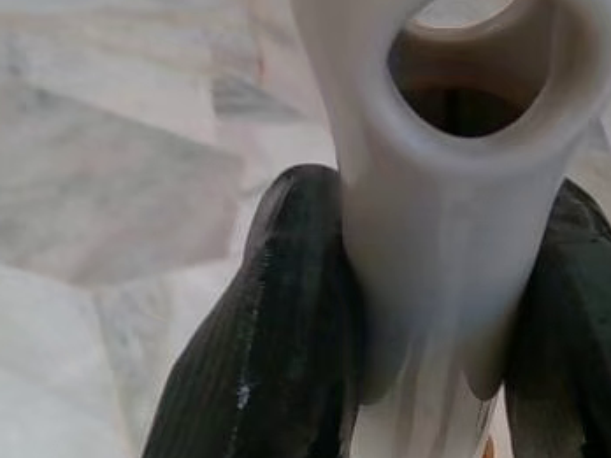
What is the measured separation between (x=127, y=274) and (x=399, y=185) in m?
0.89

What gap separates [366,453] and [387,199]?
4.6cm

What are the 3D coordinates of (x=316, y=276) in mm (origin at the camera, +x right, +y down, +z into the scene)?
(1, 5, 70)

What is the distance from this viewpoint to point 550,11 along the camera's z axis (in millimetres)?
60

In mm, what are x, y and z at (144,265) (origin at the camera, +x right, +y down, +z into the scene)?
(-200, 45, 929)

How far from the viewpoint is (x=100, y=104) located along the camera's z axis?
105.9cm

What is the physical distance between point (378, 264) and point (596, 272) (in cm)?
2.2

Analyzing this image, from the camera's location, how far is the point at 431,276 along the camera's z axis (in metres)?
0.07

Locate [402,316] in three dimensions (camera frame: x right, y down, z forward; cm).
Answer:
(1.0, 0.9, 7.4)

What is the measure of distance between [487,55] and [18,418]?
831mm

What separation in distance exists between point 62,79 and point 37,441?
522 millimetres

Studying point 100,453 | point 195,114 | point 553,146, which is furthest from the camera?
point 195,114

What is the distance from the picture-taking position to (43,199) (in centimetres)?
94.3

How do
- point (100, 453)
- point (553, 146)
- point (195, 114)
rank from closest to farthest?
1. point (553, 146)
2. point (100, 453)
3. point (195, 114)

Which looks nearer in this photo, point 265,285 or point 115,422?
point 265,285

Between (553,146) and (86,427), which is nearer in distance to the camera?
(553,146)

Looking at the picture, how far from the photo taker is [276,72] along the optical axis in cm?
121.4

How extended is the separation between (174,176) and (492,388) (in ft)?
3.15

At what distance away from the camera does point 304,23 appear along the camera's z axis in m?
0.06

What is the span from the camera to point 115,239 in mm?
939

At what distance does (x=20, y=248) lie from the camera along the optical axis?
0.90m

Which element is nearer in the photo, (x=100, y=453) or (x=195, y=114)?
(x=100, y=453)

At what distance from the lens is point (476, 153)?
59mm
